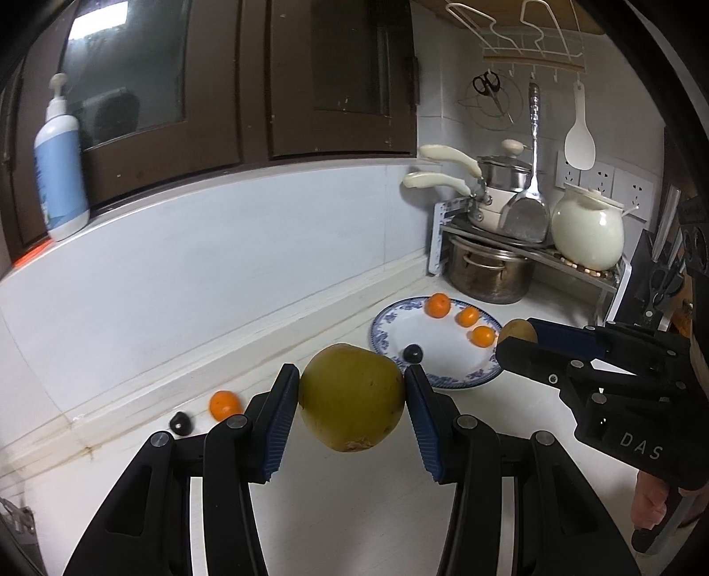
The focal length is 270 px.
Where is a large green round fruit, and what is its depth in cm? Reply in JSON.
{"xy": [350, 392], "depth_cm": 9.5}
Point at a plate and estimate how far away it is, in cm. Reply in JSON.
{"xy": [454, 363], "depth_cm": 34.8}
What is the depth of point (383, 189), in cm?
41.5
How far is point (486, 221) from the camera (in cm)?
43.6
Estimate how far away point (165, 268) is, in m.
0.24
